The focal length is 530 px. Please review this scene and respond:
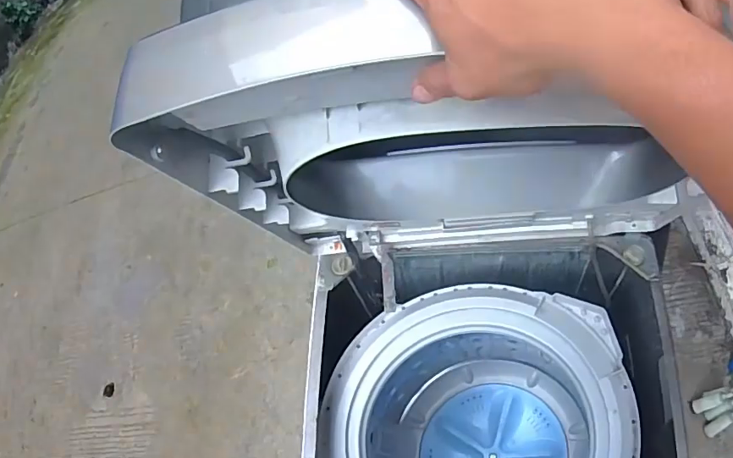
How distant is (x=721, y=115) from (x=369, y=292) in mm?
741

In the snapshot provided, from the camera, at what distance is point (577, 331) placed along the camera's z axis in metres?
0.710

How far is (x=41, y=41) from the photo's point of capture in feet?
10.726

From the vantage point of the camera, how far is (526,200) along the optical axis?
2.115 ft

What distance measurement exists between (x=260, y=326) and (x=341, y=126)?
1.386 meters

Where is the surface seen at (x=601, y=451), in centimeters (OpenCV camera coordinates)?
(32.1, 30.1, 62.0)

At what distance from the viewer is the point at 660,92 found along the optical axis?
0.555 ft

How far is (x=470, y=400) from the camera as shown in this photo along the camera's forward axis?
1.150m

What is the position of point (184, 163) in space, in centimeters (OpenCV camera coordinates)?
(-15.5, -6.0, 42.8)

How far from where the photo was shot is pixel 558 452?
0.995 metres

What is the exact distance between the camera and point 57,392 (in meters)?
1.696

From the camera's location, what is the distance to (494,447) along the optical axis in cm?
105.1

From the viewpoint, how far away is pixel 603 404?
2.139 feet

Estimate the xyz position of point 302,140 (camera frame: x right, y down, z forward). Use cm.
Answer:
(-5.3, -7.3, 42.2)
